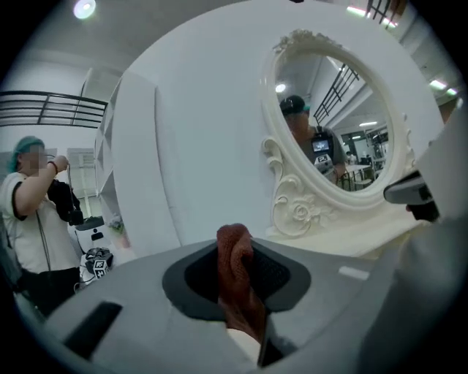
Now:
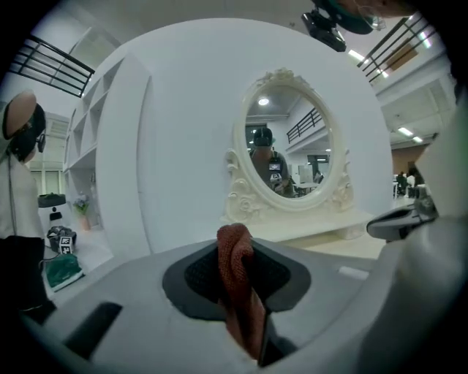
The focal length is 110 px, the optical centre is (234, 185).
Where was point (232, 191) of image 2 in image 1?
[279, 194]
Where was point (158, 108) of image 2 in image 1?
[171, 115]
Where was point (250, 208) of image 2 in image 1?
[308, 215]
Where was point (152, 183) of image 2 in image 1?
[181, 197]
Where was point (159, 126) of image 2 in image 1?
[176, 132]
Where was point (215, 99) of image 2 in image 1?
[230, 84]
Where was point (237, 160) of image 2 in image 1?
[279, 150]
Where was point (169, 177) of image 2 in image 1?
[197, 187]
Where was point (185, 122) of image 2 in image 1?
[202, 120]
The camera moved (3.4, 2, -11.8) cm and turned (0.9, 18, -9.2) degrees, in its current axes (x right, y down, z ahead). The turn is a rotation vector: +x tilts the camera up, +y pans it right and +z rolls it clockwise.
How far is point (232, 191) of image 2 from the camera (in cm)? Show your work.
Match in image 1: (279, 194)
Lens distortion: small
Without the rotation = (279, 194) rotated by (-0.9, -18, 9.2) degrees = (240, 199)
Disparity in x = 240 − 232 = 8 px, too small to triangulate
Estimated depth ≈ 46.1 cm
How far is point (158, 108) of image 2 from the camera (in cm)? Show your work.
Match in image 1: (171, 115)
Lens distortion: too large to triangulate
Estimated depth ≈ 49.9 cm
